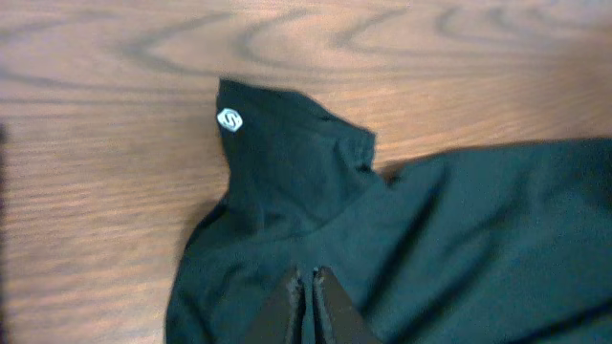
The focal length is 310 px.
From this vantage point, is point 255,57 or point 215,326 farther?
point 255,57

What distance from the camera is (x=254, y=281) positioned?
237mm

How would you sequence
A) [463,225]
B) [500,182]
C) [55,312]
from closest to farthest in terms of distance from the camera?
[55,312]
[463,225]
[500,182]

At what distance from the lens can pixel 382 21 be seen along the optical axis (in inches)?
13.68

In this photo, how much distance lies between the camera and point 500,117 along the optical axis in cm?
35.5

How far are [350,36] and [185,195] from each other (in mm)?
232

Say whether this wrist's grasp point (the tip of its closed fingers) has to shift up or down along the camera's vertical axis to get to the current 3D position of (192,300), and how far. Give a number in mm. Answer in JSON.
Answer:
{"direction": "down", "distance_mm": 59}

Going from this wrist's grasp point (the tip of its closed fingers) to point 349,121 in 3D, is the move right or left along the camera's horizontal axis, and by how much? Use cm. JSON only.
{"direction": "right", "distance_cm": 4.0}

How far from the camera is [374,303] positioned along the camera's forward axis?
0.256 metres

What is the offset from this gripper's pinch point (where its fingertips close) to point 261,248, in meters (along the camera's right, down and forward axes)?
(-0.036, 0.026, 0.149)

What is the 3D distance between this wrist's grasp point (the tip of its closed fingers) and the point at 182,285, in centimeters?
16.7

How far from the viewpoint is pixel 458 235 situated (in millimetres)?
296

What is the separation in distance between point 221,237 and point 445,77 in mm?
292

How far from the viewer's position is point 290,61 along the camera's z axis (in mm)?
303

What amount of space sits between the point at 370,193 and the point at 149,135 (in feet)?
0.637

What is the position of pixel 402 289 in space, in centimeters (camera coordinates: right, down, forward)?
(8.0, 10.0, 26.6)

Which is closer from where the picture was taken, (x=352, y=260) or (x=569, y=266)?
(x=352, y=260)

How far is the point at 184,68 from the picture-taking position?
0.273 meters

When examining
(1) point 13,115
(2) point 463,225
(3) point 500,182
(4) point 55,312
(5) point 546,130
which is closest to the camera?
(4) point 55,312

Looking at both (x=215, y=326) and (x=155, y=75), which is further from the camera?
(x=155, y=75)

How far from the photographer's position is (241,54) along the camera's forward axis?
0.957ft

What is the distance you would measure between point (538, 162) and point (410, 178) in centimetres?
17.0

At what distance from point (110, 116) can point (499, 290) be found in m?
0.376

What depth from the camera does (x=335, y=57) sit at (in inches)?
12.49

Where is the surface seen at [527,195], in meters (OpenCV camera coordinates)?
(0.235, 0.025, 0.331)

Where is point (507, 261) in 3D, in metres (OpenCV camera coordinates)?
(0.195, 0.087, 0.302)

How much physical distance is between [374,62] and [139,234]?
0.273 metres
